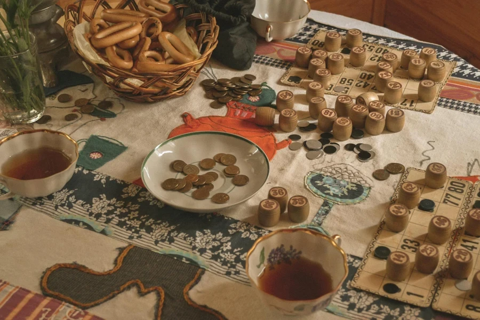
Does the camera see the dried bagel ring at pixel [116, 34] at a greater distance than the white teacup with tea at pixel [296, 269]? (yes/no) -> Yes.
What is the depth value of the white ceramic plate? -> 39.1 in.
point [145, 55] or point [20, 233] nearer to camera -> Point [20, 233].
Does point [111, 151] fall at a range of less than 80 in from the camera? (yes/no) -> Yes.
Estimate the camera's range to point [276, 114]. -> 42.7 in.
what's the real distance the white ceramic plate at pixel [194, 156] to the white teacup with tea at pixel [296, 269] -> 9.3 in.
Length of the straight line joining the dried bagel ring at pixel [116, 34] and point [20, 233]? -> 12.2 in.
